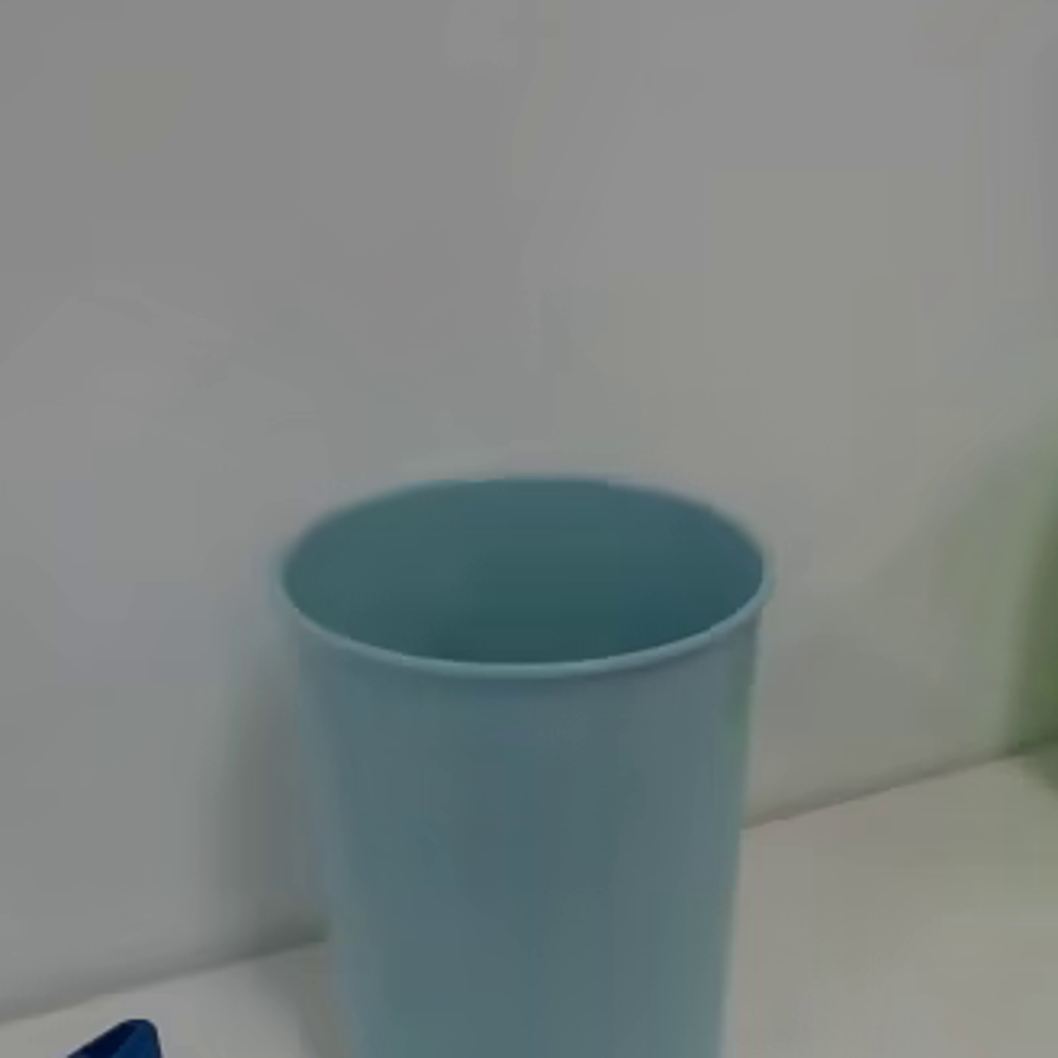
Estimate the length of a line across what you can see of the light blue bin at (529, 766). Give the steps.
Physical size ≈ 13.7 cm
Edges: (324, 851), (738, 823)
Size in the image = √((738 - 324)² + (851 - 823)²) = 415 px
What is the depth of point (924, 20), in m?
0.51
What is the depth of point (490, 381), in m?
0.50
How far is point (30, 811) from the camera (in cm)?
50.3
